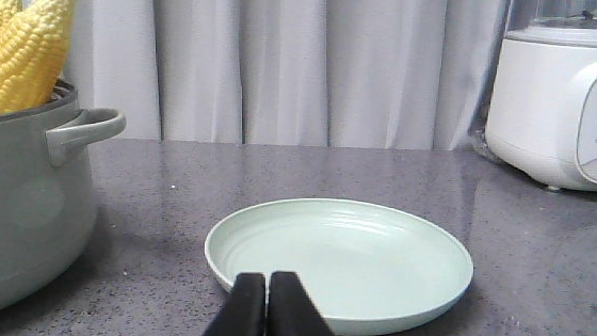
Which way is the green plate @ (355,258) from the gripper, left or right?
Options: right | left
right
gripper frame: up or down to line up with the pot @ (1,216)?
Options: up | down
down
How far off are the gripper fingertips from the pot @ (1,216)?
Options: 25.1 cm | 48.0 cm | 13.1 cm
25.1 cm
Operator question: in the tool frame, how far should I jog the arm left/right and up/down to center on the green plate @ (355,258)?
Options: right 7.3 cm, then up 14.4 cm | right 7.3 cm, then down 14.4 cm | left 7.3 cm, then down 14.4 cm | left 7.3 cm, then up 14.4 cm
right 7.3 cm, then down 14.4 cm
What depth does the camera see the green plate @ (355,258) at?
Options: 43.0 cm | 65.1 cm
43.0 cm
